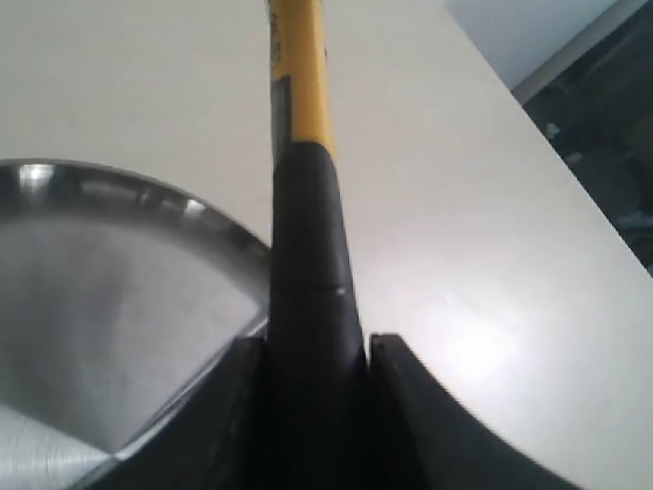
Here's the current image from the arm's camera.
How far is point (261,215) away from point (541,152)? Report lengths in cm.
Estimated: 50.2 centimeters.

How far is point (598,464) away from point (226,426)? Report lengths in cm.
Estimated: 42.4 centimeters.

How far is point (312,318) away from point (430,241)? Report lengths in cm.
Estimated: 35.6 centimeters.

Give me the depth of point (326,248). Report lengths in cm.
I'd say 11.1 centimeters.

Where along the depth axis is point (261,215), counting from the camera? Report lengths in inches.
The depth is 13.6 inches.

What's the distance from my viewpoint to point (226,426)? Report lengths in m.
Somewhere near 0.082 meters.

